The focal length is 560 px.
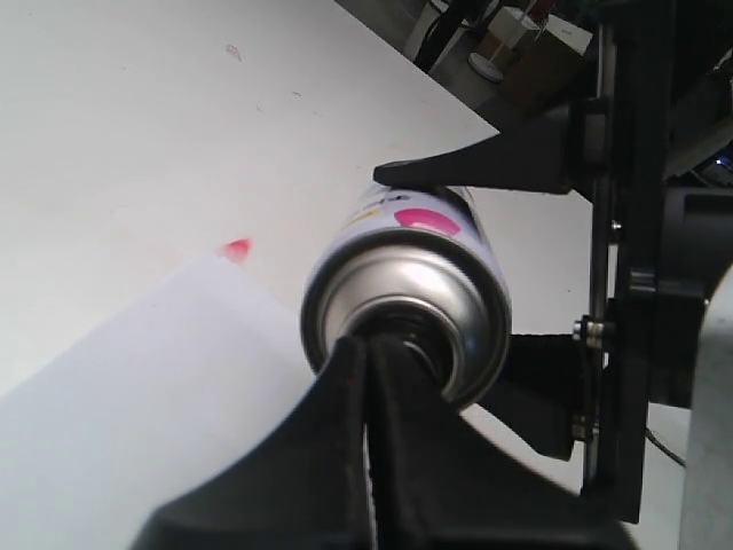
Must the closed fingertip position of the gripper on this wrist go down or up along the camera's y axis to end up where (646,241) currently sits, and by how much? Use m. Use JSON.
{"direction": "up", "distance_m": 0.034}

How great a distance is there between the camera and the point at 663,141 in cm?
16.0

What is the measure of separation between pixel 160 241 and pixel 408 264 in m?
0.241

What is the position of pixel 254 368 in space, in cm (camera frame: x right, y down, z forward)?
(-6.1, 6.6, 31.4)

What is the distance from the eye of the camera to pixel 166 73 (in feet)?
1.553

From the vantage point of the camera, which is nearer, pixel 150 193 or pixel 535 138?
pixel 535 138

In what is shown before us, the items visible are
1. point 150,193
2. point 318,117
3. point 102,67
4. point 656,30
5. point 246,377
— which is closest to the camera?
point 656,30

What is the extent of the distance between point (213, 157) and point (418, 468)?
0.391 meters

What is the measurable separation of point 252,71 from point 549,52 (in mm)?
3128

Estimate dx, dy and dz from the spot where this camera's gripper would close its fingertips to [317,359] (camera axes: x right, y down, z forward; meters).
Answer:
(-0.015, -0.001, 0.039)

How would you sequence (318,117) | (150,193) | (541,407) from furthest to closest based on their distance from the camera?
1. (318,117)
2. (150,193)
3. (541,407)

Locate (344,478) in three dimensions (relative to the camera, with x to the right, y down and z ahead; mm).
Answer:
(-2, 26, 65)

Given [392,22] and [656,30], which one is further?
[392,22]

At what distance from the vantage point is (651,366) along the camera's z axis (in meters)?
0.172

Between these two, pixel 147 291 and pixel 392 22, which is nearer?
pixel 147 291

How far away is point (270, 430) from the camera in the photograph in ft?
0.961

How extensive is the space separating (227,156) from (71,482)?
0.869 ft

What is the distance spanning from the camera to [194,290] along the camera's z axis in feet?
1.082

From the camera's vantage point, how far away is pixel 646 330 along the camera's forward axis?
0.168 m

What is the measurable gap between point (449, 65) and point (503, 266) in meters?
2.790

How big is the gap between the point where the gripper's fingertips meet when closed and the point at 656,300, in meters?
0.095

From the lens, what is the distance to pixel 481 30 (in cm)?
370.6

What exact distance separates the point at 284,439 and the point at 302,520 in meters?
0.023

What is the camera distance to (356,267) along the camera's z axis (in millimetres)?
149

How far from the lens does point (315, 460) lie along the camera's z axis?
70mm

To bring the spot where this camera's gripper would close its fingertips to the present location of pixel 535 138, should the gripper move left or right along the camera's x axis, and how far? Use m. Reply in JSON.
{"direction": "right", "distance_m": 0.051}

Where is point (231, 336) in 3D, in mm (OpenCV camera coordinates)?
(-75, 49, 321)
